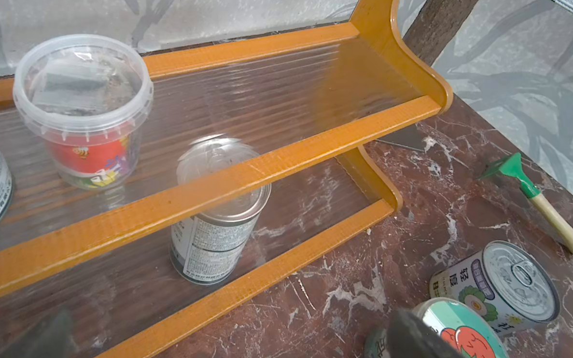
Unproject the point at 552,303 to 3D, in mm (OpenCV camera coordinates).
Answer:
(251, 110, 383)

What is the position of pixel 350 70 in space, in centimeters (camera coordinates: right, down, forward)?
(6.6, -11.1, 36.1)

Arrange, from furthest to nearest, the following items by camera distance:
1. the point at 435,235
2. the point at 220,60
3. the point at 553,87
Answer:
the point at 553,87
the point at 435,235
the point at 220,60

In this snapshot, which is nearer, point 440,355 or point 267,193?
point 440,355

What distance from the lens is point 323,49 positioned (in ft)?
1.197

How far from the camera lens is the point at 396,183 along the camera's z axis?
1.711 ft

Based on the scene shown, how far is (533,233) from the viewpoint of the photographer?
56.2 centimetres

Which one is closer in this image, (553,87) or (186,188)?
(186,188)

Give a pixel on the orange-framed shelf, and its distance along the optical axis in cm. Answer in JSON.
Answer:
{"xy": [216, 177], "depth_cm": 22.1}

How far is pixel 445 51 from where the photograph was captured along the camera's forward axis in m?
0.784

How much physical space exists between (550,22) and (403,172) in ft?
1.298

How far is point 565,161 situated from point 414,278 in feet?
1.537

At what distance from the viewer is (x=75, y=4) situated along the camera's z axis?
0.403 m

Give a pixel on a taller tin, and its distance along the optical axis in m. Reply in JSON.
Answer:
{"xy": [216, 218], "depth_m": 0.228}

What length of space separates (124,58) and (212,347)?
0.256 metres

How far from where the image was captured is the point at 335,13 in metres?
0.794

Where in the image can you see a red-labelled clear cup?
(85, 112)

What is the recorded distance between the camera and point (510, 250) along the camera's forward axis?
1.324 ft

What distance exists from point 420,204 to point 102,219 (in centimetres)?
44.7

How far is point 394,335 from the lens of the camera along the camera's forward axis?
4.04 inches
